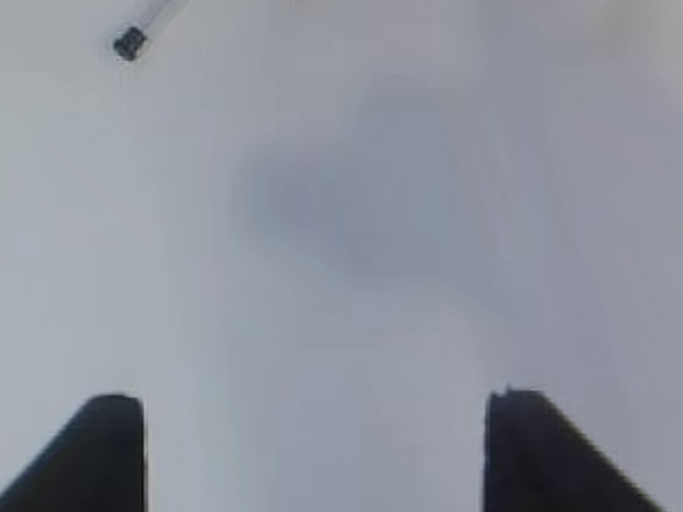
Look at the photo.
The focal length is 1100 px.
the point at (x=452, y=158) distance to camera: 36.9 centimeters.
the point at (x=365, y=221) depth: 36.0 centimeters.
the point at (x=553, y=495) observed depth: 9.6 centimeters.
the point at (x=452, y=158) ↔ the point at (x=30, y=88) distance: 14.0 centimeters.
